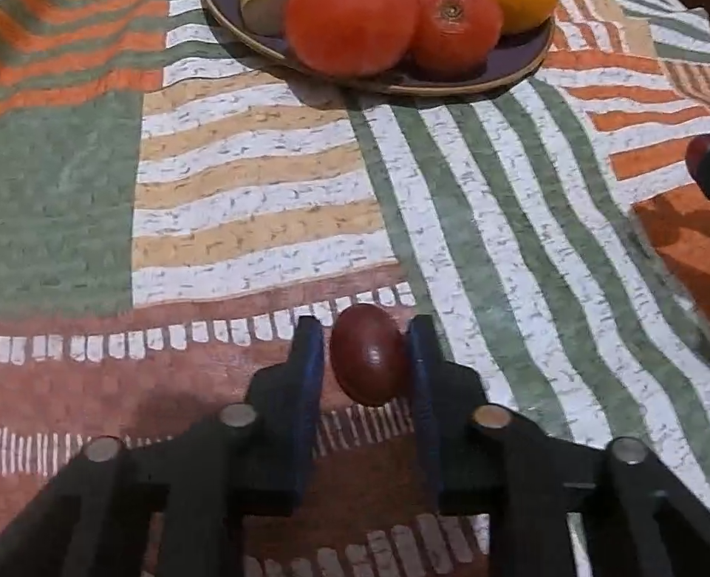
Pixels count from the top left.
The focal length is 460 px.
Query: I'm checking: the spot at (163, 48) further than 26 centimeters from the camera?
Result: No
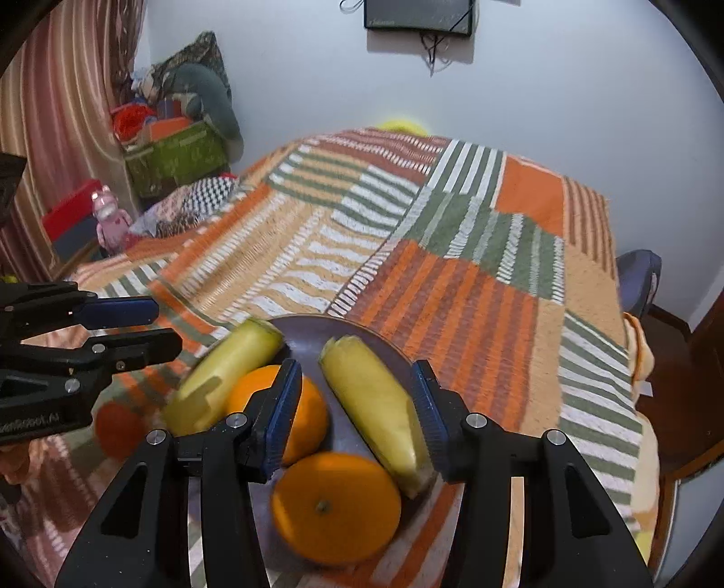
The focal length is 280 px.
Query: I'm checking: the spot at (283, 125) further than 300 centimeters from the camera?
Result: No
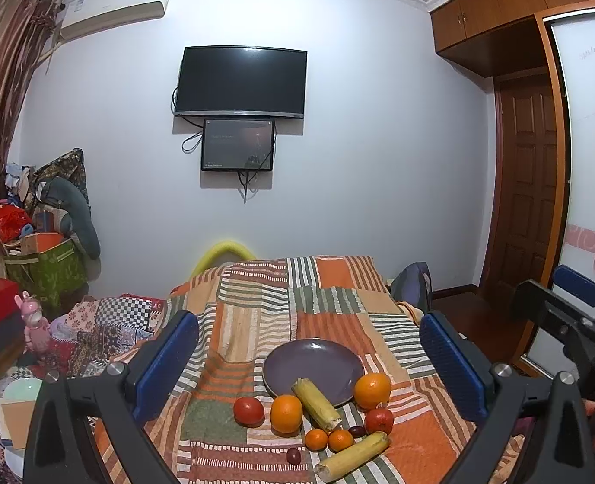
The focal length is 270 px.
Query: I'm checking: the spot at (192, 125) further than 320 centimeters from the camera?
Result: No
